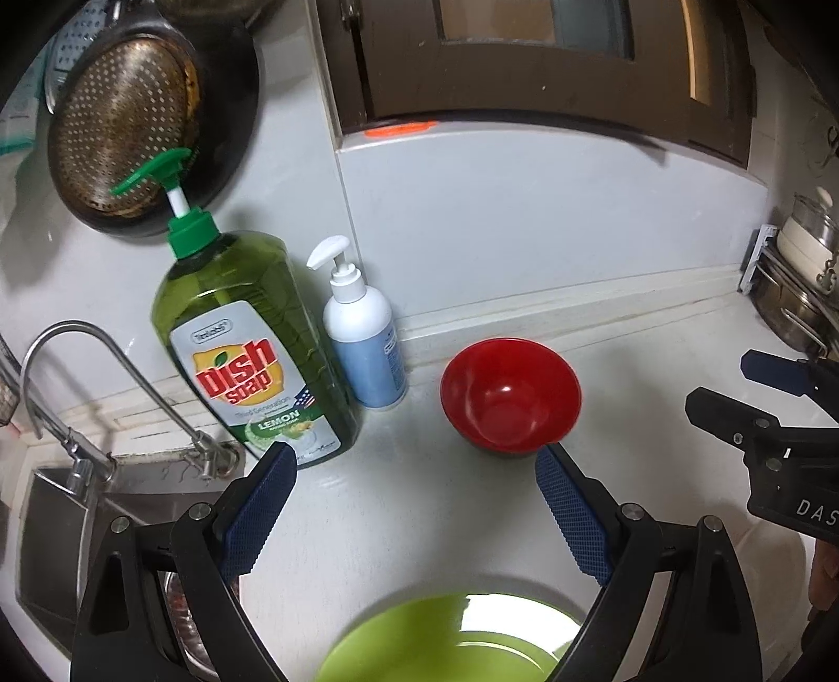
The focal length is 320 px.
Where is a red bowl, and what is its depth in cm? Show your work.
Location: (511, 396)
Edge pixels: (511, 338), (511, 454)
Apparent size = 454 − 338 = 116 px
True size ≈ 10.9 cm
Distance = focal length × true size ÷ apparent size = 320 × 10.9 ÷ 116 = 30.1 cm
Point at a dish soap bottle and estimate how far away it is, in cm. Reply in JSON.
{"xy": [231, 320], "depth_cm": 16.9}
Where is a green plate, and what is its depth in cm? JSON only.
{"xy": [491, 626], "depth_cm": 17.8}
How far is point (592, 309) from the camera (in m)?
0.373
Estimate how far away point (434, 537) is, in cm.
24.1
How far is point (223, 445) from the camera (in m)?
0.332
